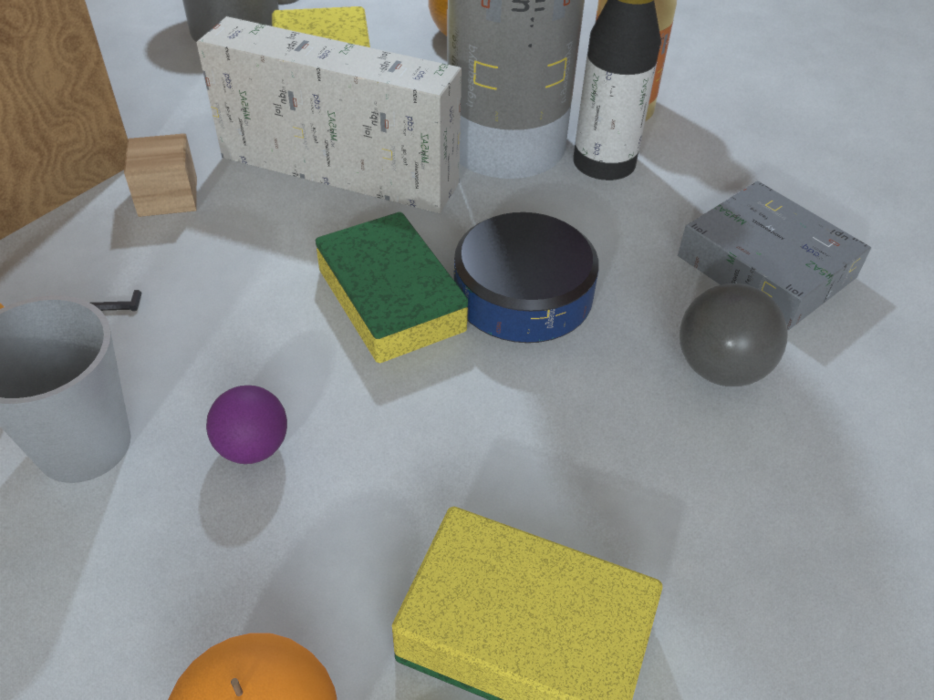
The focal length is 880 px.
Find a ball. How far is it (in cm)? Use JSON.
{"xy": [733, 334], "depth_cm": 45.3}
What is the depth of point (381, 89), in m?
0.53
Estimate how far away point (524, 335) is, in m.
0.50
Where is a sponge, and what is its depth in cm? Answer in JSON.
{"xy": [524, 615], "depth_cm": 36.3}
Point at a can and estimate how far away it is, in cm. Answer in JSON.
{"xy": [526, 276], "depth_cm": 49.8}
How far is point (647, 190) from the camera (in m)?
0.61
